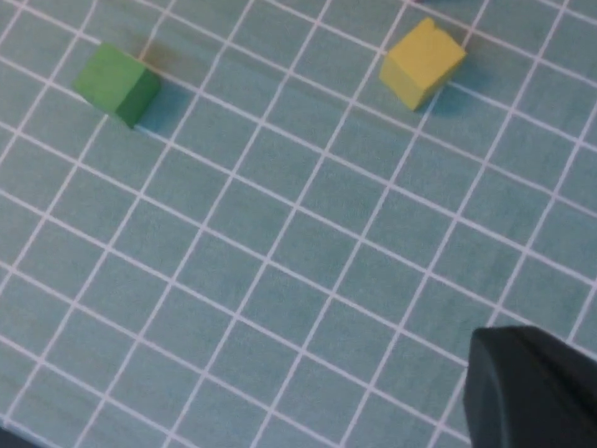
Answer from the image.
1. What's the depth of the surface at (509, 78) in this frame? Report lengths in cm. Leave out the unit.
38.9
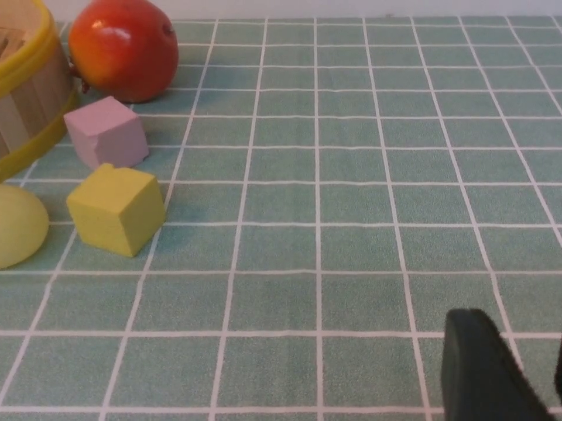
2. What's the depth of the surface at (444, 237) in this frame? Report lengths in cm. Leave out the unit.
31.4
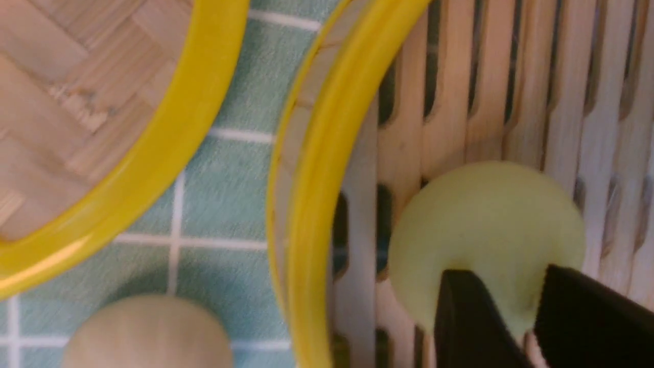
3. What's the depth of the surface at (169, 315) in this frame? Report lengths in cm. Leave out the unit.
14.6
